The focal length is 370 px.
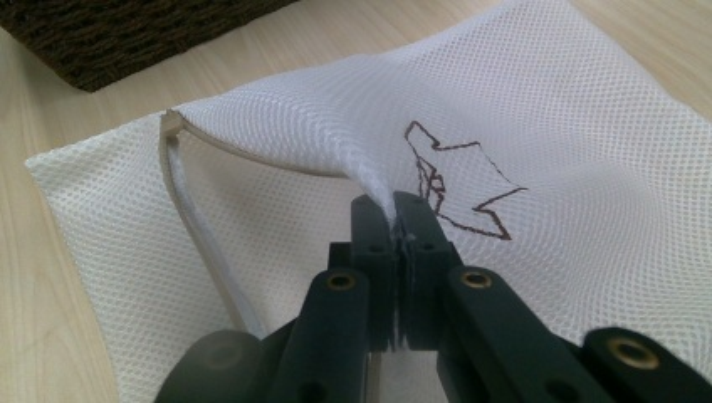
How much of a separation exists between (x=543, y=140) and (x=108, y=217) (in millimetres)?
261

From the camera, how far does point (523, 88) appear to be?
0.844ft

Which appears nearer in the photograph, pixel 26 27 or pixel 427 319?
pixel 427 319

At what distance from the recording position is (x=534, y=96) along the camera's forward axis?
254mm

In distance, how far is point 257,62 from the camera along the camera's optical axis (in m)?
0.292

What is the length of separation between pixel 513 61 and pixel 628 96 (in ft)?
0.262

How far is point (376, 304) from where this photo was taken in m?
0.081

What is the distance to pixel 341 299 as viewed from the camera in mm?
67

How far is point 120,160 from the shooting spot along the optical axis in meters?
0.196

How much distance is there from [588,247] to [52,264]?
0.325 metres

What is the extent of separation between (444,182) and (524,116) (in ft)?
0.274

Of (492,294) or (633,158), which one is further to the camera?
(633,158)

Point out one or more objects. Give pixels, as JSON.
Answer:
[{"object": "mesh", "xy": [538, 118]}]

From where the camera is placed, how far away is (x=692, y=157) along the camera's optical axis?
22.4 cm

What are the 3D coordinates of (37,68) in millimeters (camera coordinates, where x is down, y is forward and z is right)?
(-112, 306, -268)

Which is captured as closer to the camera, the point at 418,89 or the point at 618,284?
the point at 618,284

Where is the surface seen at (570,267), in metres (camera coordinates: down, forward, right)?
(0.036, 0.196, 0.116)

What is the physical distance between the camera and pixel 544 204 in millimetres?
213
